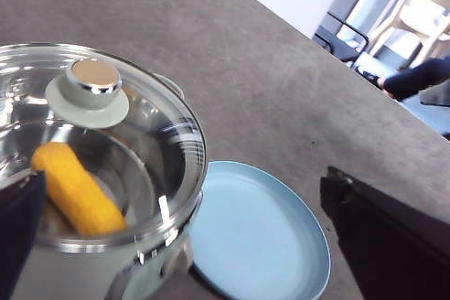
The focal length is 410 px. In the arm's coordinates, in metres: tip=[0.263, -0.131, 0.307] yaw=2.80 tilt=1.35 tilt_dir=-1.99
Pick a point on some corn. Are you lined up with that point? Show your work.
Corn: pixel (77, 189)
Spot straight below the gripper: below the picture
Error right in the picture ~ -0.040 m
Error up in the picture ~ 0.165 m
Picture right, in the arm's axes = (cos(yaw), sin(yaw)) = (cos(2.80), sin(2.80)) = (-0.942, 0.335)
Picture up, in the arm's axes = (-sin(yaw), cos(yaw)) = (-0.335, -0.942)
Move = error right * picture right + error up * picture up = -0.040 * (-0.942, 0.335) + 0.165 * (-0.335, -0.942) = (-0.018, -0.169) m
Goal = tip + move = (0.263, -0.131) + (-0.018, -0.169) = (0.245, -0.300) m
Length of the move = sqrt((-0.018)**2 + (-0.169)**2) = 0.170 m
Lined up (within 0.02 m)? 0.170 >= 0.02, so no
